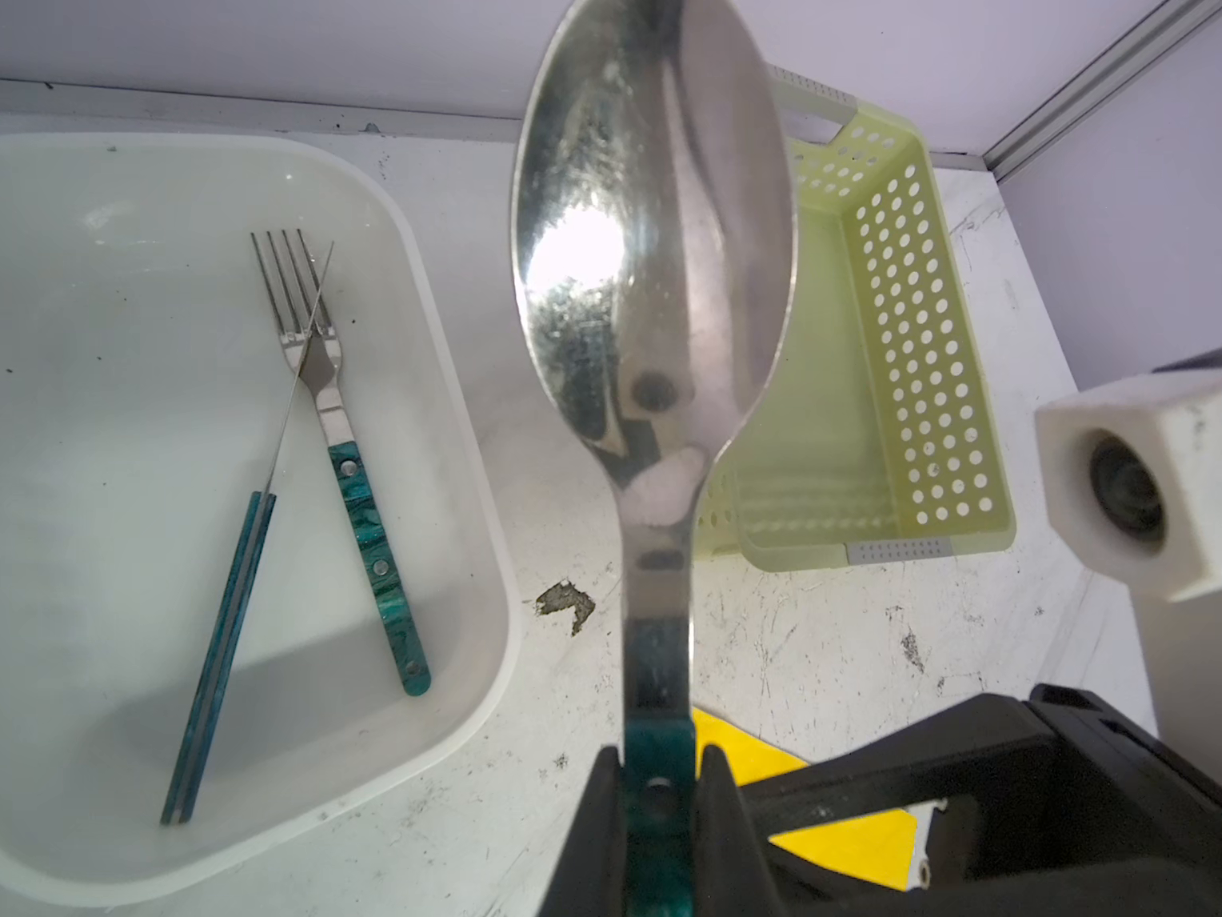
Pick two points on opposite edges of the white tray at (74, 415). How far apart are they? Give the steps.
True size ~ 24.8 cm
Edge pixels: (216, 136), (216, 873)
Apparent size = 873 - 136 = 737 px
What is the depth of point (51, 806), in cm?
16.8
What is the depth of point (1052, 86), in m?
0.550
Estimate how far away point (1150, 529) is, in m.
0.091
